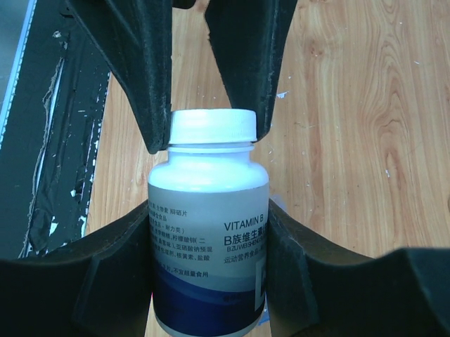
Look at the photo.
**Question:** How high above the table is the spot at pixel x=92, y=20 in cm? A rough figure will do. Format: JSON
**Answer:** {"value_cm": 23}

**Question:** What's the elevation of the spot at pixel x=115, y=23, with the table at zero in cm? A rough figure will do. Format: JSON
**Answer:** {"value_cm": 23}

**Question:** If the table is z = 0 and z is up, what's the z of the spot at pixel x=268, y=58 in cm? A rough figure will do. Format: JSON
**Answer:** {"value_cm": 23}

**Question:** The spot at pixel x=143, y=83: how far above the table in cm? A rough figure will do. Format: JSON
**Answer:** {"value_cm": 23}

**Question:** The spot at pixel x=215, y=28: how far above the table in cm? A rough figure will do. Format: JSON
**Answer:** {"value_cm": 21}

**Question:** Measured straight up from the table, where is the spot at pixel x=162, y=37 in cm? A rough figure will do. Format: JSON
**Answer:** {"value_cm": 25}

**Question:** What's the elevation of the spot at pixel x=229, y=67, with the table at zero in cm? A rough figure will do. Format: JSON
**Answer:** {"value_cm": 21}

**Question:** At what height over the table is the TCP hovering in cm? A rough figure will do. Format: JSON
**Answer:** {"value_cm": 17}

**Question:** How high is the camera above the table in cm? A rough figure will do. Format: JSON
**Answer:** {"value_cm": 32}

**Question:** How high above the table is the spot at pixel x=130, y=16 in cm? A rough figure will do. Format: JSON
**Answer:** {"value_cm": 24}

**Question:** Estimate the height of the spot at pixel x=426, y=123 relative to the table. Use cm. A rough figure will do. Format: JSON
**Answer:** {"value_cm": 0}

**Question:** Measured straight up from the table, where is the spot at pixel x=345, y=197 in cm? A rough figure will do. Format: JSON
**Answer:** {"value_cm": 0}

